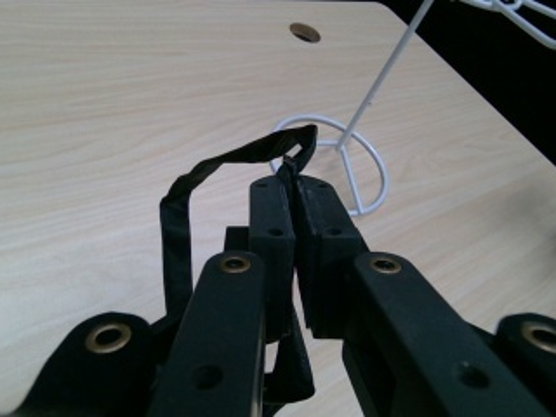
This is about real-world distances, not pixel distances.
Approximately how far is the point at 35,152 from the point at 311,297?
311mm

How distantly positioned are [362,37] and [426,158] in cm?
26.3

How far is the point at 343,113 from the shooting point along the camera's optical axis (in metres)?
0.477

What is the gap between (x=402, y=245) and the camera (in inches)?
14.95

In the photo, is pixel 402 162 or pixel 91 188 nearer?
pixel 91 188

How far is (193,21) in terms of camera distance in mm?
488

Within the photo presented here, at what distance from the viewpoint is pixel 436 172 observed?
1.544 feet

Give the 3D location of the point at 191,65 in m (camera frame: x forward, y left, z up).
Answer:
(0.436, 0.101, 0.168)

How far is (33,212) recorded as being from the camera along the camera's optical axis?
0.275 m

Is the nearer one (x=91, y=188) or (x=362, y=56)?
(x=91, y=188)

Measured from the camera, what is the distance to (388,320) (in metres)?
0.062

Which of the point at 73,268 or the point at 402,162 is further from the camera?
the point at 402,162

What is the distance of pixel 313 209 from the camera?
0.313 ft

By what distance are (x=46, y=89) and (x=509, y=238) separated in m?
0.520

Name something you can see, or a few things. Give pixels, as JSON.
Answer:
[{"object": "strap", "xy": [176, 218]}]

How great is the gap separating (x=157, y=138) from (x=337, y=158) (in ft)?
0.636

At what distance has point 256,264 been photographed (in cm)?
7.6

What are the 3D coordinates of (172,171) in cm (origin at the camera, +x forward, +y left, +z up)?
(34.0, 9.6, 3.4)
